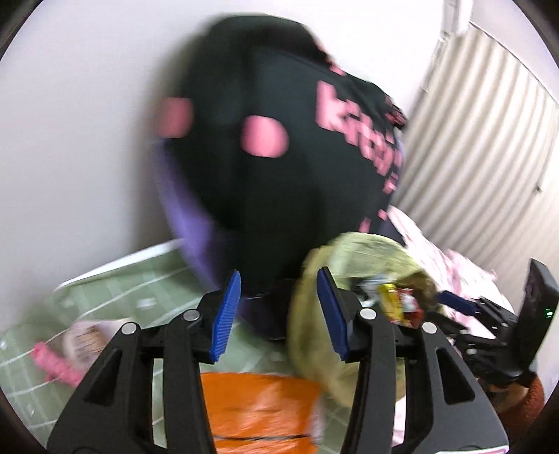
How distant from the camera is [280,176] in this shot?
197 mm

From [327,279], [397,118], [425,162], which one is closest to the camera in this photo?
[327,279]

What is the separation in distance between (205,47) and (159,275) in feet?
0.785

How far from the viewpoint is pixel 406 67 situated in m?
0.609

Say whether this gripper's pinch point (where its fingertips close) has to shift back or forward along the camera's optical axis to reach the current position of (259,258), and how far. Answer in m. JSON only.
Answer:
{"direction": "forward", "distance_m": 0.094}

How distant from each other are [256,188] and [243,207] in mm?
20

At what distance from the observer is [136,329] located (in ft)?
0.205

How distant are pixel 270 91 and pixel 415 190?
192.5cm

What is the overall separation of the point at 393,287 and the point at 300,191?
0.601 ft

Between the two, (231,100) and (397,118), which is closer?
(231,100)

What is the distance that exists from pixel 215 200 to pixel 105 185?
120mm

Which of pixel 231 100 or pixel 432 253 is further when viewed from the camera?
pixel 432 253

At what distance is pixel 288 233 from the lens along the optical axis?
0.232 meters

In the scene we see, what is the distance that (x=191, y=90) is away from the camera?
13.3cm

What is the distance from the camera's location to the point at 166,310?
19.6cm

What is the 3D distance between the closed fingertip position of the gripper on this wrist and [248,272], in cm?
10.1

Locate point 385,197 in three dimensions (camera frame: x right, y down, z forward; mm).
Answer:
(432, -108, 773)

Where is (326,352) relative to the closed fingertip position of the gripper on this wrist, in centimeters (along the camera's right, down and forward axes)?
(4.9, 8.9, 4.7)

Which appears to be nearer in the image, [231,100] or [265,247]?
[231,100]

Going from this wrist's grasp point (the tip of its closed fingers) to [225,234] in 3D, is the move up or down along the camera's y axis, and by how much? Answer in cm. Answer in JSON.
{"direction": "up", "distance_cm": 2.4}

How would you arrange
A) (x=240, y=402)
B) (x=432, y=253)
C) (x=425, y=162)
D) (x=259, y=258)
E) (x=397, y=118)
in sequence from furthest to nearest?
1. (x=425, y=162)
2. (x=432, y=253)
3. (x=397, y=118)
4. (x=259, y=258)
5. (x=240, y=402)

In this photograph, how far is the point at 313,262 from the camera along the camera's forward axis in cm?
25.2

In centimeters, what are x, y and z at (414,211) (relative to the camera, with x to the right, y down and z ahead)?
(126.8, -11.5, 168.0)

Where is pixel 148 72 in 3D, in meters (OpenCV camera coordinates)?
(-0.111, -0.131, 0.126)

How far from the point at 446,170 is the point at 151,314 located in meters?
2.063

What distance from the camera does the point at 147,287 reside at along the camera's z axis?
0.676ft

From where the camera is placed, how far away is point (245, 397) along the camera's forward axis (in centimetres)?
15.5
